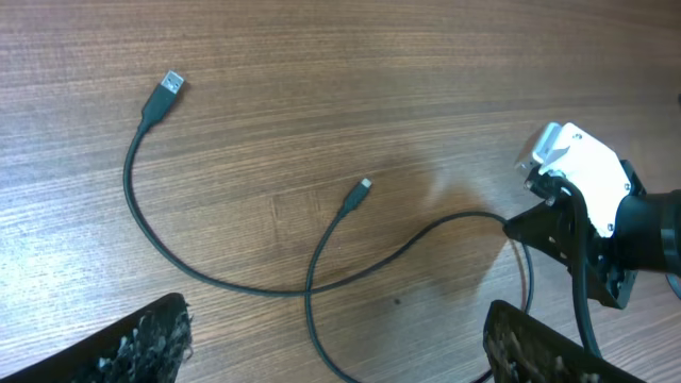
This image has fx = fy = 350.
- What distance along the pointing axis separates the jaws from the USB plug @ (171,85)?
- Something like 195mm.
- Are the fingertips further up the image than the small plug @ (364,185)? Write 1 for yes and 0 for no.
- 0.
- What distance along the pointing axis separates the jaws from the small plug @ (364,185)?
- Something like 202mm.
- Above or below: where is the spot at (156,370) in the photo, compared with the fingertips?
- The spot at (156,370) appears below the fingertips in the photo.
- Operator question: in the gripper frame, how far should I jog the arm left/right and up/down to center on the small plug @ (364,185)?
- You'd move 21mm to the right and 55mm down.
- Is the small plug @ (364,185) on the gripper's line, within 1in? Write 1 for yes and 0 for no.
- 0
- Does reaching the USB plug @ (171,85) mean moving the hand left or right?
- Should be left.
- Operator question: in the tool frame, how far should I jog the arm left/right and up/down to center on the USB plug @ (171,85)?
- The gripper should go 126mm to the left and 31mm up.
